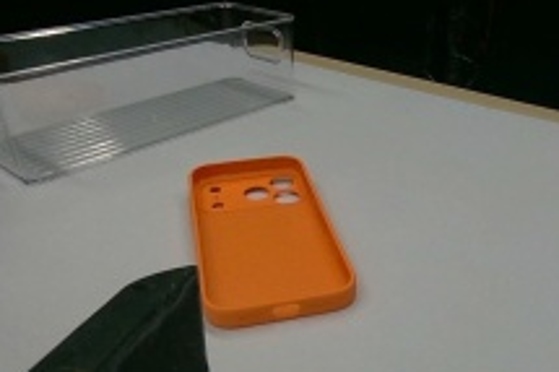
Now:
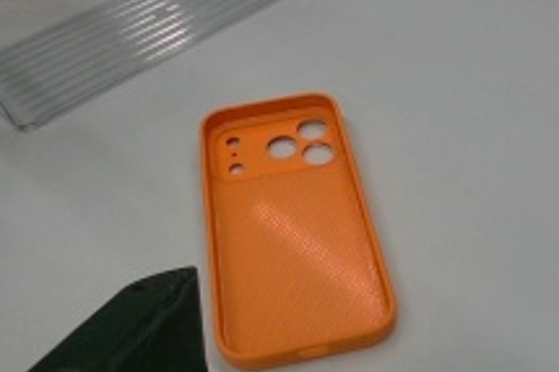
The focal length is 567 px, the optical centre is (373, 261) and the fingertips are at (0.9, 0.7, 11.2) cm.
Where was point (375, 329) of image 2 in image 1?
[339, 291]
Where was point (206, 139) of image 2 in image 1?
[194, 185]
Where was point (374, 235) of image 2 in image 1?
[336, 241]
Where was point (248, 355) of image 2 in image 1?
[227, 307]
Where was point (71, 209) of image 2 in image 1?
[70, 233]
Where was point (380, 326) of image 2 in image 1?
[343, 289]
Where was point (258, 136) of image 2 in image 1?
[237, 186]
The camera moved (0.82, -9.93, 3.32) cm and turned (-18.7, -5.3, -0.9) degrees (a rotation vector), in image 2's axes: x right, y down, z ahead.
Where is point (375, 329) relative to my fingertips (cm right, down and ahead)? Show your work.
Same point in image 1: (339, 291)
Lens distortion: small
Corrected for the turn = (339, 291) rotated by (18.7, 5.3, 0.9) degrees = (393, 102)
Shift in y = 102 − 329 = -227 px
Pixels from centre = 102 − 261 = -159 px
Depth = (focal length × move down − pixels from centre × move ahead) ÷ shift = (567 × (-9.93) − (-159) × 3.32) ÷ (-227) = (-5630.31 − (-527.88)) ÷ (-227) = -5102.43 ÷ (-227) = 22.5 cm
Right of the camera = (x − centre x) × depth ÷ focal length = (375 − 373) × 22.5 ÷ 567 = 0.1 cm
Down from the camera = (y − centre y) × depth ÷ focal length = (329 − 261) × 22.5 ÷ 567 = 2.7 cm
Offset = (right, down, depth) − fingertips = (0.1, 2.7, 22.5) − (0.9, 0.7, 11.2) = (-0.8, 2.0, 11.3) cm
Between the fingers? no
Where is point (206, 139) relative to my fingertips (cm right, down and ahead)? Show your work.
Same point in image 1: (194, 185)
Lens distortion: small
Corrected for the turn = (194, 185) rotated by (18.7, 5.3, 0.9) degrees = (238, -18)
Shift in y = -18 − 139 = -157 px
Pixels from centre = -18 − 261 = -279 px
Depth = (focal length × move down − pixels from centre × move ahead) ÷ shift = (567 × (-9.93) − (-279) × 3.32) ÷ (-157) = (-5630.31 − (-926.28)) ÷ (-157) = -4704.03 ÷ (-157) = 30.0 cm
Right of the camera = (x − centre x) × depth ÷ focal length = (206 − 373) × 30.0 ÷ 567 = -8.8 cm
Down from the camera = (y − centre y) × depth ÷ focal length = (139 − 261) × 30.0 ÷ 567 = -6.5 cm
Offset = (right, down, depth) − fingertips = (-8.8, -6.5, 30.0) − (0.9, 0.7, 11.2) = (-9.7, -7.2, 18.8) cm
Between the fingers? no
